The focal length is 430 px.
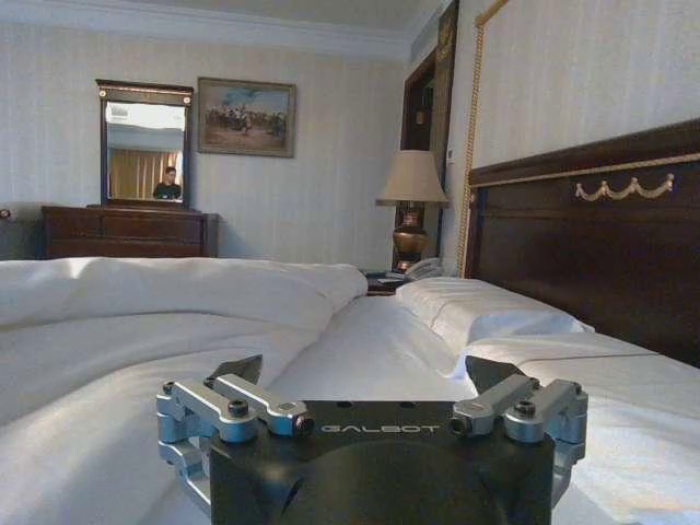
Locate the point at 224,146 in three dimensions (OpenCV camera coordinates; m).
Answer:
(-0.986, -0.994, 3.522)

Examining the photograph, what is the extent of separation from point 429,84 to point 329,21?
94.7 centimetres

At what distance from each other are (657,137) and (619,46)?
38.8 centimetres

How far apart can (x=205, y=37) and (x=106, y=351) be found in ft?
11.525

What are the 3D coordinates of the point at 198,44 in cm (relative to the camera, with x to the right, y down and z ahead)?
(-116.8, -178.0, 340.0)

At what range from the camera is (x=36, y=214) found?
2.976 metres

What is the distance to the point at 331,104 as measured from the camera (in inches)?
141.19

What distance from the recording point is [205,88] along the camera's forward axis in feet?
11.301

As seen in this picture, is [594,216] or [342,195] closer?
[594,216]

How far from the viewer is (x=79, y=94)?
334.5cm

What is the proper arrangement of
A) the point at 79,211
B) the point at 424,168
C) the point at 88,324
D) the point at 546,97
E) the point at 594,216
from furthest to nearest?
the point at 79,211, the point at 424,168, the point at 546,97, the point at 594,216, the point at 88,324

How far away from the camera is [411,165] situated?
238.1 centimetres

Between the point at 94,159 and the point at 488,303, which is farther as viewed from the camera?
the point at 94,159

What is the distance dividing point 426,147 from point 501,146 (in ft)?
5.652

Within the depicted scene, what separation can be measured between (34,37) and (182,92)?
1154 mm

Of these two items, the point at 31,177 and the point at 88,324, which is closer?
the point at 88,324

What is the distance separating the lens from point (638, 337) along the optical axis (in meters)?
1.065

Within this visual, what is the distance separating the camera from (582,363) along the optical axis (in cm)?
80.0

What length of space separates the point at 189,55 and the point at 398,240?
2.366 metres

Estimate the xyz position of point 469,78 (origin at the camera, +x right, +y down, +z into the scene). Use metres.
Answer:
(0.669, -1.007, 2.273)

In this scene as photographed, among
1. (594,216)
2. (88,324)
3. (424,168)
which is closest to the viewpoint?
(88,324)

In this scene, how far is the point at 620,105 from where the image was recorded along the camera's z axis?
47.21 inches

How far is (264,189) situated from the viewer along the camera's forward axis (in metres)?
3.612
